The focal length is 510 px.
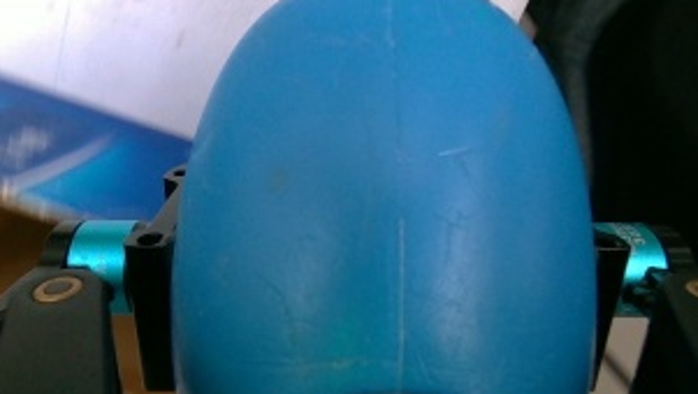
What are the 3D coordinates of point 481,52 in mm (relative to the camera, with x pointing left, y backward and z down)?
(-19, -76, -21)

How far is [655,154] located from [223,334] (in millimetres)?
448

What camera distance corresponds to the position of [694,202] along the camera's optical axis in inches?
16.07

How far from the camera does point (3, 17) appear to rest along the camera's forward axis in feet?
1.029

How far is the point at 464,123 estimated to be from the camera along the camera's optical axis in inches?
2.75

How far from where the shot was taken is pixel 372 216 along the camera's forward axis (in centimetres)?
6.5

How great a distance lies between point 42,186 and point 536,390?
22.3cm

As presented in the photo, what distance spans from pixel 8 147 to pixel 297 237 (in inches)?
9.29

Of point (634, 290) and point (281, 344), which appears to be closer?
point (281, 344)

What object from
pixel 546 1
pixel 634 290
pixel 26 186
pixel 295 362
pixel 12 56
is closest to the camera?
pixel 295 362

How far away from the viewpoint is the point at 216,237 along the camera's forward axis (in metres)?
0.068

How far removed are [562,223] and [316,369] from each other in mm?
39

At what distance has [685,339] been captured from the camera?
2.69 inches

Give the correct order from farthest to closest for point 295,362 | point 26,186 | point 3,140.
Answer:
1. point 3,140
2. point 26,186
3. point 295,362

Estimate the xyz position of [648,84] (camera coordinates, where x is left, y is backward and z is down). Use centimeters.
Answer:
(-23.7, -41.7, -9.0)

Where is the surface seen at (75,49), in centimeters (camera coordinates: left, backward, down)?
(18.7, -32.7, -10.1)

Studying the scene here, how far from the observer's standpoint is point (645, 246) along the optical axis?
0.092 metres

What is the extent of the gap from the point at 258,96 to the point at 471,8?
0.121 feet

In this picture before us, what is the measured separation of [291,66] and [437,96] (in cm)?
2.1

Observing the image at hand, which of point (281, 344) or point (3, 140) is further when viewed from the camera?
point (3, 140)

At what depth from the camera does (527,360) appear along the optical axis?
0.211 ft

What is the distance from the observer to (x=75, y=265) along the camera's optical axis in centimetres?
8.2

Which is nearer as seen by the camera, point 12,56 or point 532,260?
point 532,260
